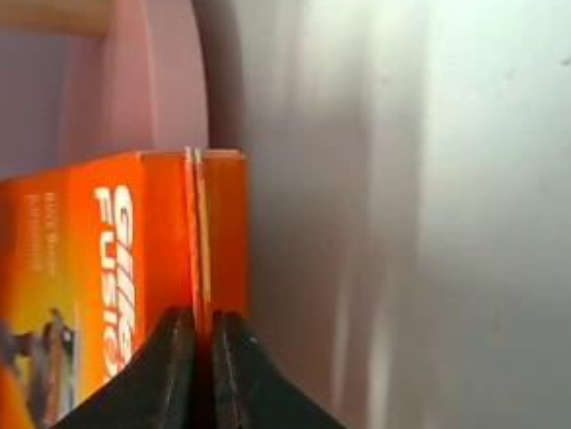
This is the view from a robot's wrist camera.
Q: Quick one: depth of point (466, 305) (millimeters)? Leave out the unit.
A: 132
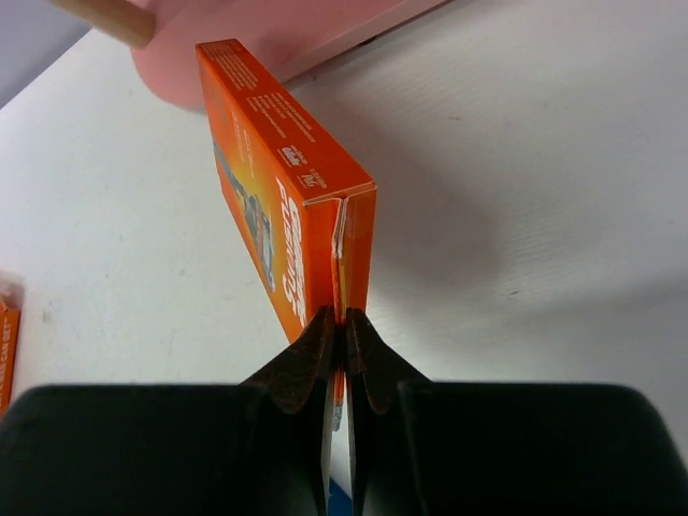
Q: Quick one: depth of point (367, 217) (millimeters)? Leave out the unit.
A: 130
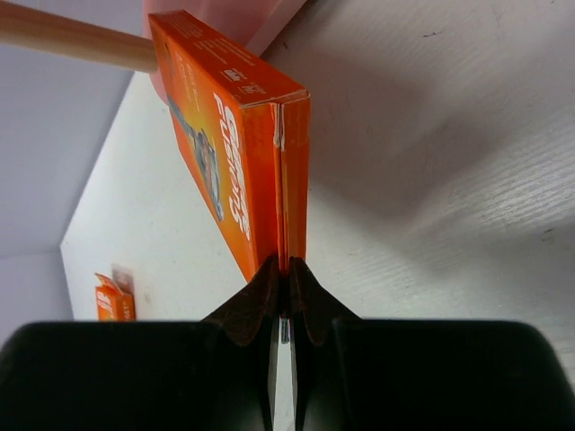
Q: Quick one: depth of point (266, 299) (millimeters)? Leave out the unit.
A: 96
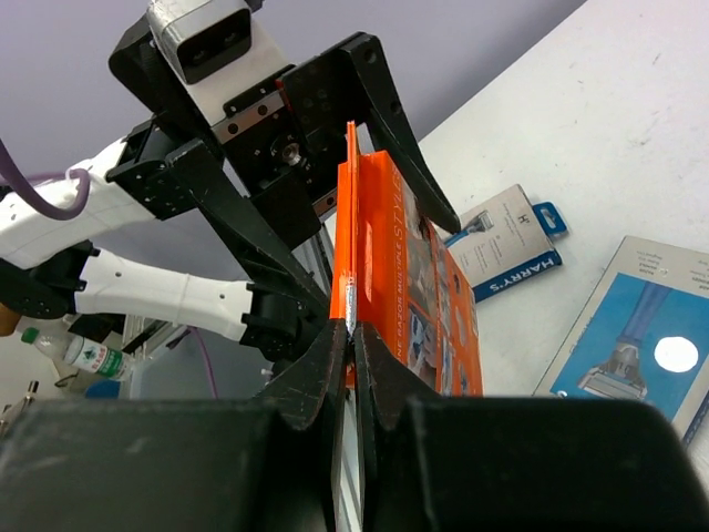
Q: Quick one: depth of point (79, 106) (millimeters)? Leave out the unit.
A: 616
